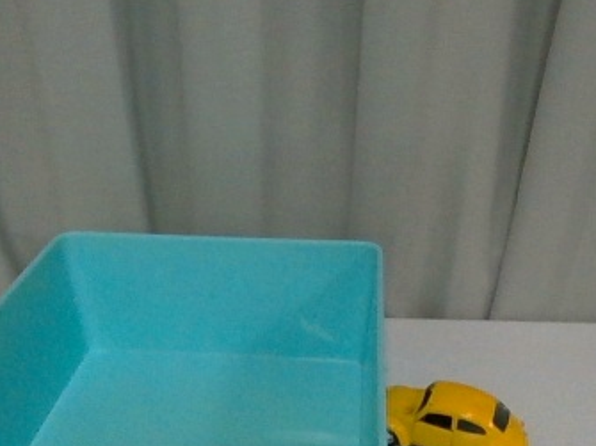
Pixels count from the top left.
Estimate how far from the lens the teal bin seen at (225,244) is. Give it in cm. Number only.

51.6

If you measured straight from the spot at pixel (474,238) to the teal bin seen at (225,244) with a ruler, what would you get in cm? Number only.

20.4

What's the spatial distance between the spot at pixel (45,420) and the spot at pixel (89,292) in cm? Number only.

10.4

From the camera's point of view, which is nearer: the spot at pixel (45,420) or the spot at pixel (474,238)?

spot at pixel (45,420)

What distance separates the spot at pixel (89,292) from the camera in cm? Number only.

54.5

How far from the camera would you say the spot at pixel (552,406) is in cm? Number only.

50.8

Could you check which is nearer to the camera, the spot at pixel (61,391) or the spot at pixel (427,288)?

spot at pixel (61,391)

How far does the camera sit from the spot at pixel (57,112) in cm? Number only.

53.6

